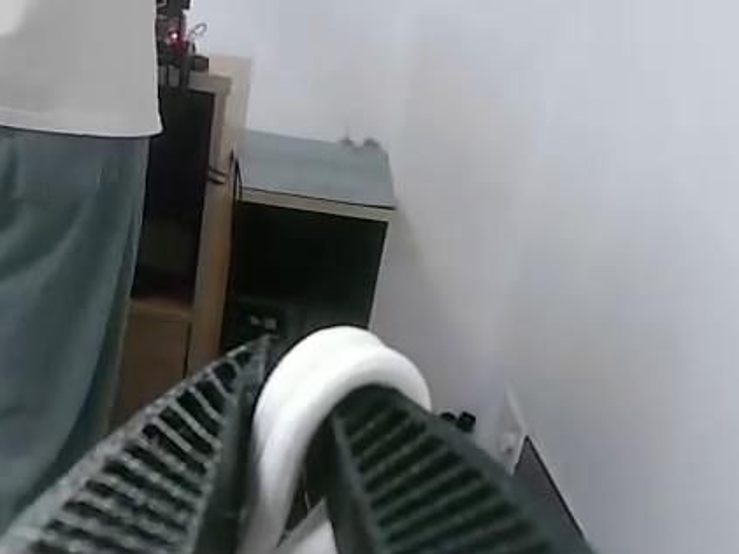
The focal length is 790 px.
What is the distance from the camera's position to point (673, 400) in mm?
956

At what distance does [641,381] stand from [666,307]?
10.6 centimetres

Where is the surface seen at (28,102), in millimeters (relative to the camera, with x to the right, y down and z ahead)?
(-282, -144, 646)

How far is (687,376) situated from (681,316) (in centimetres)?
6.9

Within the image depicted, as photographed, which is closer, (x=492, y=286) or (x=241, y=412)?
(x=241, y=412)

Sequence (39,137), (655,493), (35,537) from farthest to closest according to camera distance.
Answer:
1. (655,493)
2. (39,137)
3. (35,537)

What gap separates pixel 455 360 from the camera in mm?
1701

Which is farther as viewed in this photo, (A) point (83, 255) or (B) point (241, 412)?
(A) point (83, 255)

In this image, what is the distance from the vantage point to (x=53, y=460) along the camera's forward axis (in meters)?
0.791

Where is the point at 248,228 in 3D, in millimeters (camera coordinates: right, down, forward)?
(-218, -87, 1418)

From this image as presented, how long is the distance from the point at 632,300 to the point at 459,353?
0.665 meters

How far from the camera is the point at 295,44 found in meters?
1.565

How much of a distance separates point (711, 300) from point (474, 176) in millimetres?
765

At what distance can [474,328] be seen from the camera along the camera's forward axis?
1.665 meters

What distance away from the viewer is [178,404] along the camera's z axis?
112 millimetres

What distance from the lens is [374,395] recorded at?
116 mm

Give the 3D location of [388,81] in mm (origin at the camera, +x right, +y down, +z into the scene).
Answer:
(39, -391, 1566)

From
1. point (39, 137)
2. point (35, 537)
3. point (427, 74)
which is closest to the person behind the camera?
point (35, 537)

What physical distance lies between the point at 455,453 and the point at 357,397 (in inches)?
0.73

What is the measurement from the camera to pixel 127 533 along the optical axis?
9.0 cm

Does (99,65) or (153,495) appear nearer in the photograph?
(153,495)

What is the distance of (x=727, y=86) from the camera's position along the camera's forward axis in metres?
0.892

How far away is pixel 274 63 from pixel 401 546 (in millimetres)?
1574
